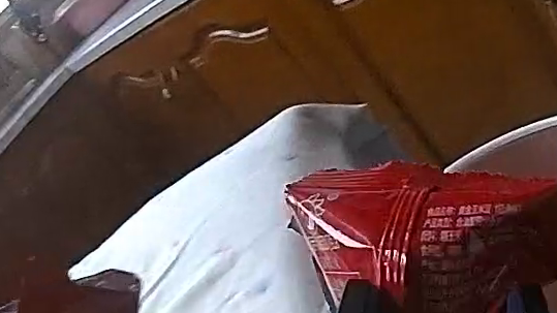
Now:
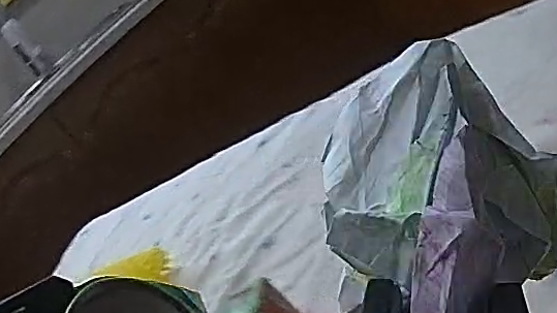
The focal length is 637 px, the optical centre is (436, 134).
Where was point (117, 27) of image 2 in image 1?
out of view
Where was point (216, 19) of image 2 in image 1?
[43, 174]
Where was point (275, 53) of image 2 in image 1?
[102, 199]
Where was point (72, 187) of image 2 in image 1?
out of view
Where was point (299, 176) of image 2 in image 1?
out of view
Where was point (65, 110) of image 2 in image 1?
out of view
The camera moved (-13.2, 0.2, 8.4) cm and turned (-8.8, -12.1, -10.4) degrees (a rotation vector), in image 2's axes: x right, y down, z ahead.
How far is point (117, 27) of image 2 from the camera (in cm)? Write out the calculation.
Match in image 1: out of view, so can't triangulate
Depth by eye ≈ 136.2 cm
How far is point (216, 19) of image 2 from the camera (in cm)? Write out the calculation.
Match in image 1: (43, 174)
Lens distortion: too large to triangulate
Depth by eye ≈ 148.6 cm
